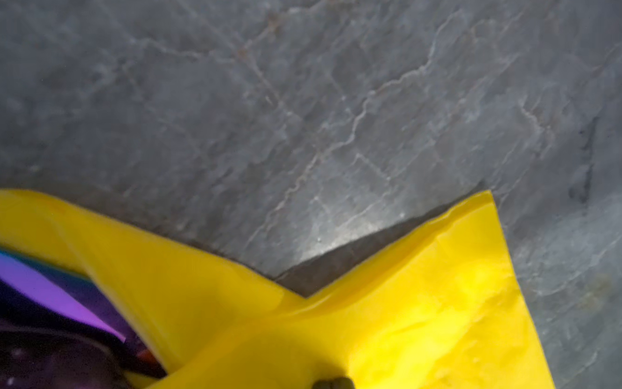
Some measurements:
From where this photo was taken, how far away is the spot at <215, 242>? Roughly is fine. 8 centimeters
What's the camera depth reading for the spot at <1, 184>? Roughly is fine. 7 centimeters
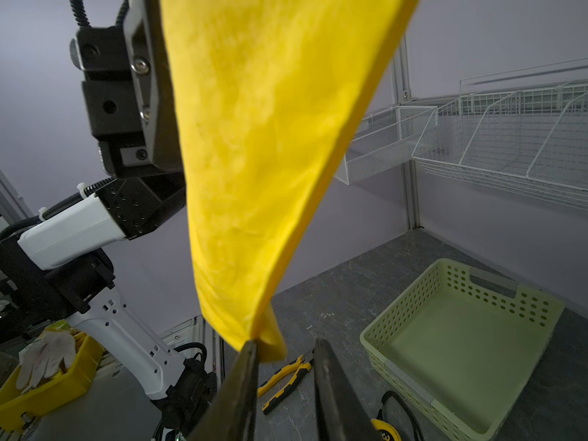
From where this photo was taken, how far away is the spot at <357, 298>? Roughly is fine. 68 centimeters
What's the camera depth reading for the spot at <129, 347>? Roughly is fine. 38 centimeters
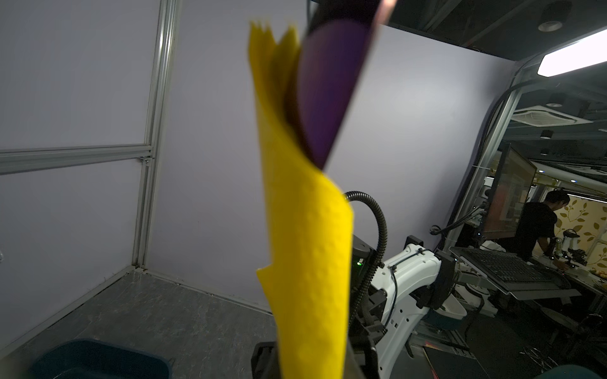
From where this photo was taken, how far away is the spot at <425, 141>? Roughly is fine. 67 centimeters
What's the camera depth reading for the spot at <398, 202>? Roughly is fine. 71 centimeters
